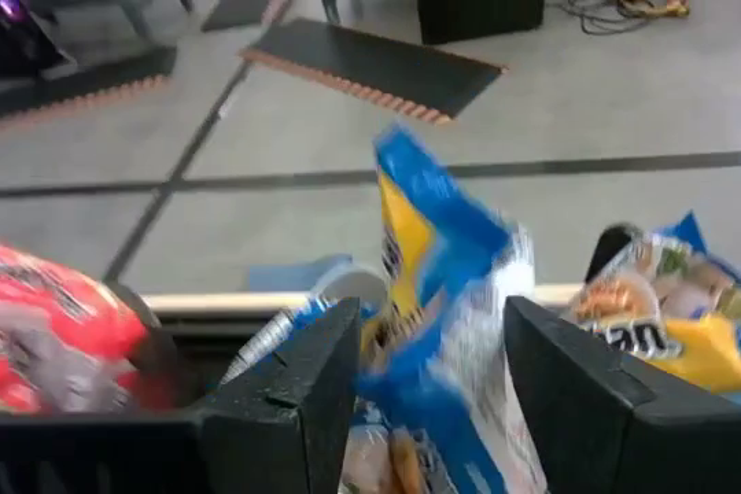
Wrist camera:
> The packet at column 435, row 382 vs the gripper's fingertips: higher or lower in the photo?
lower
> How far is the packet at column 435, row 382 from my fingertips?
approx 24 mm
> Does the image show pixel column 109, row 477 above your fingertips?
no
